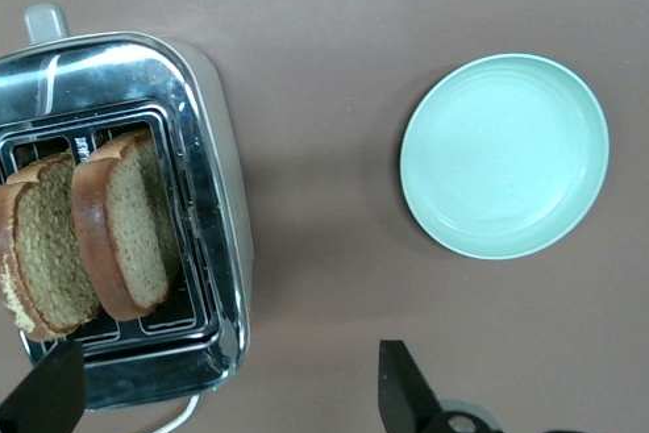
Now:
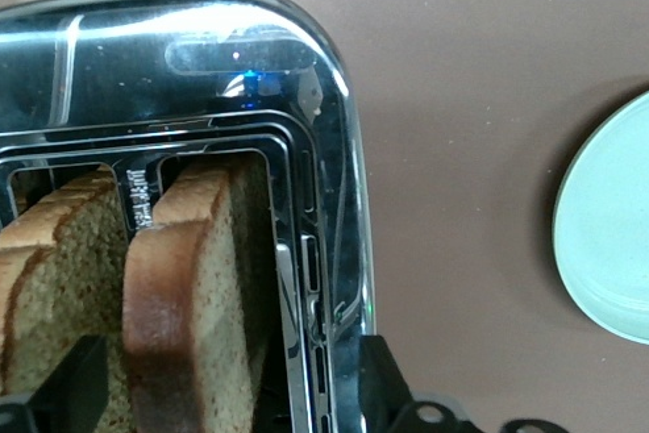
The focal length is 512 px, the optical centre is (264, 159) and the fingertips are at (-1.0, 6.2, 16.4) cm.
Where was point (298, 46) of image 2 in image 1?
[157, 62]
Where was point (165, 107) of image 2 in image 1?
[92, 101]
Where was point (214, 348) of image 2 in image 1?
[126, 225]
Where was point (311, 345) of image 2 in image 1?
[194, 237]
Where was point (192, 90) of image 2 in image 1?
[105, 91]
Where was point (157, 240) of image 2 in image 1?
[88, 165]
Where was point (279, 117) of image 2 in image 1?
[154, 102]
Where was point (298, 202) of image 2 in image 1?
[172, 149]
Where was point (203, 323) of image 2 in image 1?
[116, 207]
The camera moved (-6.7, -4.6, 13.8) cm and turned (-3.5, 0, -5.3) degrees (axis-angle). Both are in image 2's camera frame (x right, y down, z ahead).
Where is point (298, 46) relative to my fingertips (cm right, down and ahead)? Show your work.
In image 1: (157, 62)
Lens distortion: small
With the camera's turn undone = (157, 62) rotated by (3.5, 0, 5.3) degrees = (166, 20)
Parallax in x = 166 - 298 = -132 px
Pixels from centre = 166 - 264 = -98 px
Depth = (focal length * move right - pixels from centre * move ahead) / parallax = (512 * (-6.7) - (-98) * 13.8) / (-132) = (-3430.4 - (-1352.4)) / (-132) = -2078 / (-132) = 15.7 cm
Right of the camera = (x - centre x) * depth / focal length = (298 - 264) * 15.7 / 512 = 1.0 cm
Down from the camera = (y - centre y) * depth / focal length = (46 - 159) * 15.7 / 512 = -3.5 cm
Offset = (right, down, depth) - fingertips = (1.0, -3.5, 15.7) - (-1.0, 6.2, 16.4) = (2.0, -9.7, -0.7) cm
If I closed now, would that point be between the fingertips? no
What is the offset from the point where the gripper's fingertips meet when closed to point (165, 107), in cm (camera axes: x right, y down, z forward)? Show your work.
In image 1: (92, 101)
Lens distortion: small
With the camera's turn undone = (92, 101) rotated by (3.5, 0, 5.3) degrees = (98, 53)
Parallax in x = 98 - 165 = -67 px
Pixels from centre = 98 - 264 = -166 px
Depth = (focal length * move right - pixels from centre * move ahead) / parallax = (512 * (-6.7) - (-166) * 13.8) / (-67) = (-3430.4 - (-2290.8)) / (-67) = -1139.6 / (-67) = 17.0 cm
Right of the camera = (x - centre x) * depth / focal length = (165 - 264) * 17.0 / 512 = -3.3 cm
Down from the camera = (y - centre y) * depth / focal length = (107 - 159) * 17.0 / 512 = -1.7 cm
Offset = (right, down, depth) - fingertips = (-3.3, -1.7, 17.0) - (-1.0, 6.2, 16.4) = (-2.3, -7.9, 0.6) cm
If I closed now, would that point be between the fingertips? no
